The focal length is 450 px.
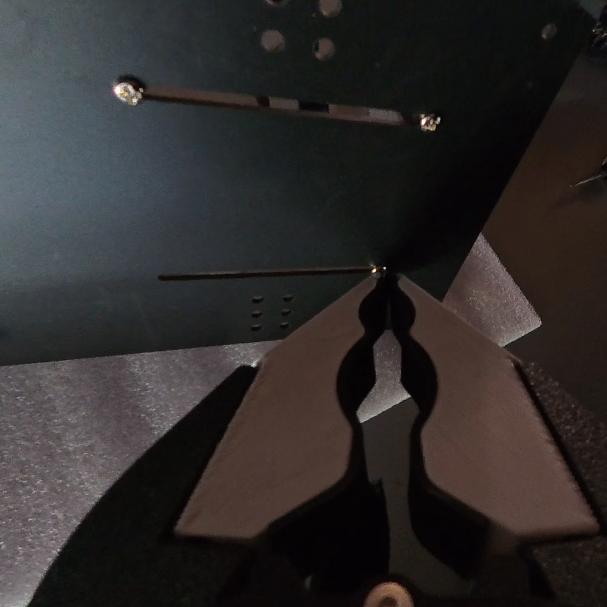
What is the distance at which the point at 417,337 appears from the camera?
0.328ft

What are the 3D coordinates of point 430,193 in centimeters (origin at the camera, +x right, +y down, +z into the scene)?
(3.9, -3.2, 12.8)

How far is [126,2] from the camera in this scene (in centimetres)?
8.5

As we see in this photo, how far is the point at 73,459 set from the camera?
0.161m

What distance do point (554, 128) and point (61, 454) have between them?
29.7 centimetres

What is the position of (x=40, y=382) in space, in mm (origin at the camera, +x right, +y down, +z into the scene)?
(-84, 27, 171)

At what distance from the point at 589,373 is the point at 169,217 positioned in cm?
18.6

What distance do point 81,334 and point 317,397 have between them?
9.9 centimetres

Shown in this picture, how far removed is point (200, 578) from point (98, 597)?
0.48 inches

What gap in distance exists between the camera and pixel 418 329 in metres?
0.102

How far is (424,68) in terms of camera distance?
0.099 metres

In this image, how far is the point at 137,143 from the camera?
0.350ft

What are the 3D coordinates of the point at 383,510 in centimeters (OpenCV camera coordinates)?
(3.1, 7.6, 15.8)

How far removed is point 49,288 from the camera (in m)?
0.140

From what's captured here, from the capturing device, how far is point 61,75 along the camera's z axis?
94 mm

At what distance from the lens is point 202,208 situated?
124mm
